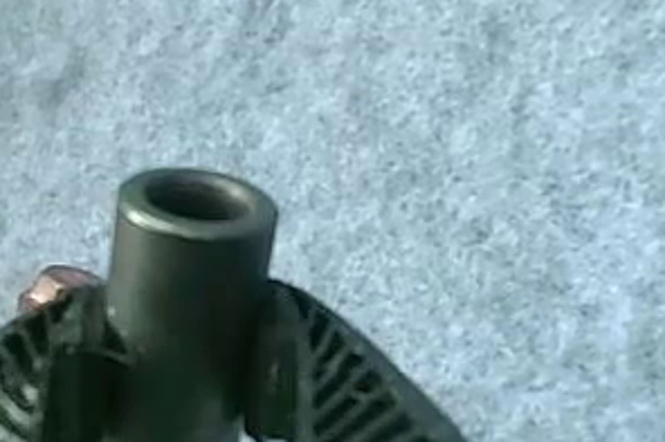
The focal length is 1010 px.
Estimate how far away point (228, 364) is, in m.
0.116
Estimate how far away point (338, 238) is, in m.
0.203
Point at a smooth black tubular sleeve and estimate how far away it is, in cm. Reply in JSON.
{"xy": [187, 295], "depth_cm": 11.2}
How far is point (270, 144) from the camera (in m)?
0.213
